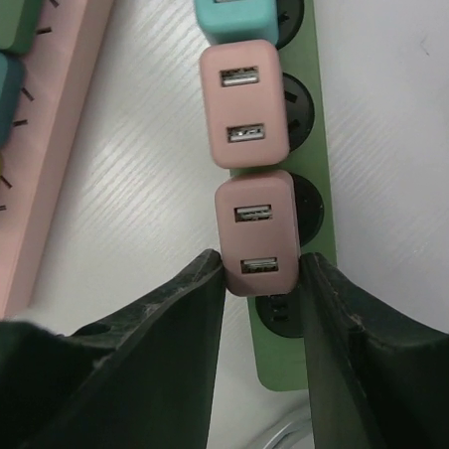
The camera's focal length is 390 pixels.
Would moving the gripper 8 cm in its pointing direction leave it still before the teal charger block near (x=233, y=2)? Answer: No.
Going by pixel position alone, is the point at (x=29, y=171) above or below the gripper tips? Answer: Above.
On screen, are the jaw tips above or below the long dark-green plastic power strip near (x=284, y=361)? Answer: Above.
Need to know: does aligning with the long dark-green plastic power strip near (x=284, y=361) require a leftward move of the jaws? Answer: No.
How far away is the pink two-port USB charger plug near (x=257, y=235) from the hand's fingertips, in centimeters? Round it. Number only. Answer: 2
